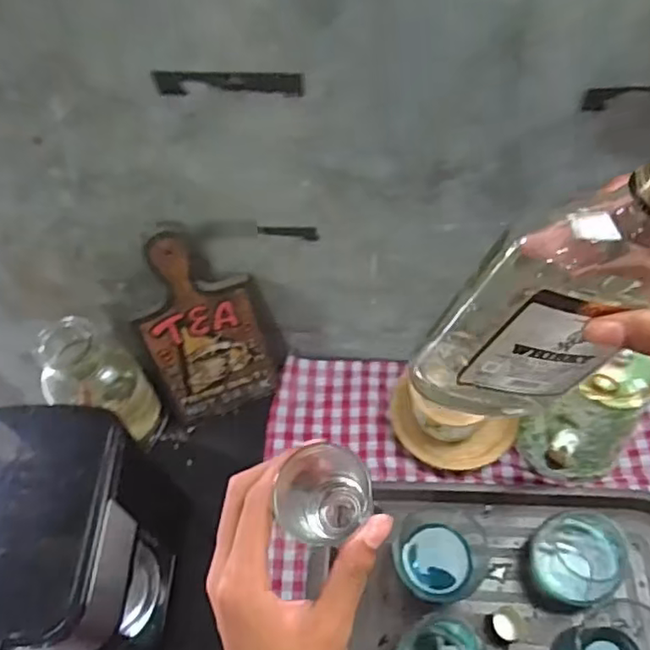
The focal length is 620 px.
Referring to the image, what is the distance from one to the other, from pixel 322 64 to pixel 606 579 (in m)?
0.578

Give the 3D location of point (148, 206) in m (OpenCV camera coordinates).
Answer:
(-0.180, -0.120, 0.634)

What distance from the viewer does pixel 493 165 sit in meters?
0.550

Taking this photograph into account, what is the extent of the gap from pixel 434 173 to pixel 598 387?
10.31 inches

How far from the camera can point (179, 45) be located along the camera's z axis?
476 mm

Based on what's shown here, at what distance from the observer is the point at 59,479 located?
531 mm

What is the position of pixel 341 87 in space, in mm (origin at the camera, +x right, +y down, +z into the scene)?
(13, -189, 494)

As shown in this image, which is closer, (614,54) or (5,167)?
(614,54)

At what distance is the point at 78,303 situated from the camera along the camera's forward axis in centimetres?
80.5

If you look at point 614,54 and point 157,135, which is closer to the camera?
point 614,54

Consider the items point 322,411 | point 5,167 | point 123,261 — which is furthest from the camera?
point 322,411

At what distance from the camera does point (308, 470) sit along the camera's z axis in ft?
1.050

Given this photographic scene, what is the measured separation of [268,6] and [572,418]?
490mm

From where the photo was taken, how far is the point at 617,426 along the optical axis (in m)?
0.630

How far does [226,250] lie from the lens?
2.236ft

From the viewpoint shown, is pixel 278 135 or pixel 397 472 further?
pixel 397 472

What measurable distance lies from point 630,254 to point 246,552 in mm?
214

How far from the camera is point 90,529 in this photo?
0.515 m

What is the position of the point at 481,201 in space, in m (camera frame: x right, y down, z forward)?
(0.147, -0.116, 0.582)

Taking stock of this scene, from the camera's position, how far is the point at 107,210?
0.646 metres

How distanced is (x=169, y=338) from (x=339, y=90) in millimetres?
361

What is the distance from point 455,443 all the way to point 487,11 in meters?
0.489

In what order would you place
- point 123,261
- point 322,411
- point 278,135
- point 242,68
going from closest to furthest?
point 242,68
point 278,135
point 123,261
point 322,411
